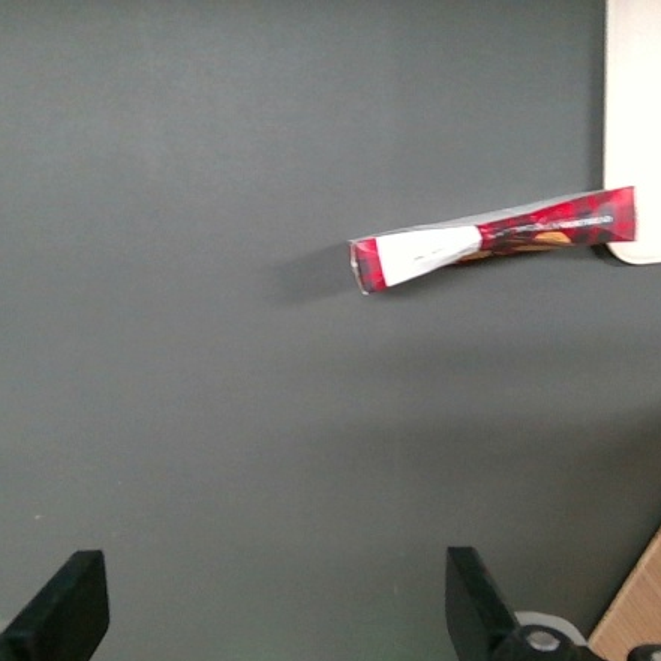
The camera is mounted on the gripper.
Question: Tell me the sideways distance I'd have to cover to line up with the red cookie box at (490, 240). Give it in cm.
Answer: right: 14.1 centimetres

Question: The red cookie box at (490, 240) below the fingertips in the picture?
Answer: no

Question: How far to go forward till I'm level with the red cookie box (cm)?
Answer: 27.7 centimetres

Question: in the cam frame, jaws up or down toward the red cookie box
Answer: up

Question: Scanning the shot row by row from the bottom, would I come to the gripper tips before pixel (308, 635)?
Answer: no

